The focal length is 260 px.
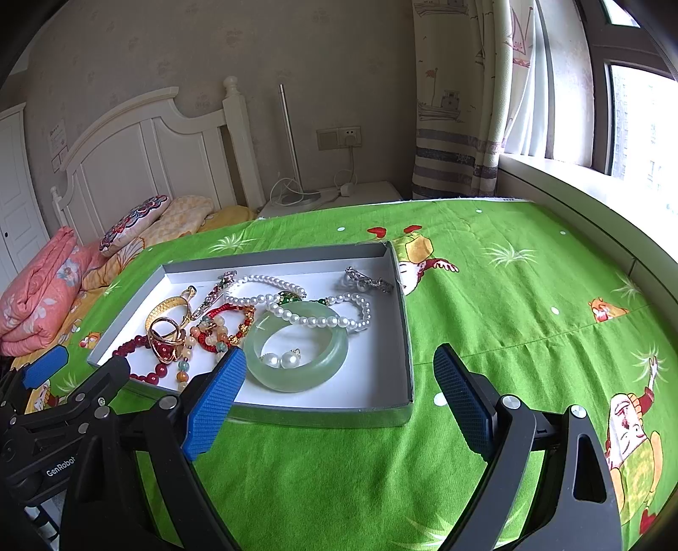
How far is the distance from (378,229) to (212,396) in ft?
0.989

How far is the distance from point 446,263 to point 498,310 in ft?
0.269

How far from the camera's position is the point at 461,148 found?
62.2 centimetres

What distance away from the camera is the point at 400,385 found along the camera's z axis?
0.157 m

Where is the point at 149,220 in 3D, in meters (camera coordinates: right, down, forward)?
(-0.718, -0.226, 0.768)

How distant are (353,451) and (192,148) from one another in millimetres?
1172

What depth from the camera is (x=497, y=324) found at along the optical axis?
0.185 meters

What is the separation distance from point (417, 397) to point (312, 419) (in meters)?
0.067

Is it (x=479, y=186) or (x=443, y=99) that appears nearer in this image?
(x=479, y=186)

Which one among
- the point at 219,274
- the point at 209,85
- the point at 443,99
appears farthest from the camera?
the point at 209,85

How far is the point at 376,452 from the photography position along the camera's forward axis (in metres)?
0.126

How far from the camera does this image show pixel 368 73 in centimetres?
76.1

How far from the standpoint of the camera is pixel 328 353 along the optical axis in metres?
0.164

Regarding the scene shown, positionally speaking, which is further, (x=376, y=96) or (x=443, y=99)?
(x=376, y=96)

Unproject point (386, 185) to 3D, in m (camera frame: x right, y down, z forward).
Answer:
(0.177, -0.369, 0.963)

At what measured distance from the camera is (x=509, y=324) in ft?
0.596

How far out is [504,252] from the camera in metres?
0.267
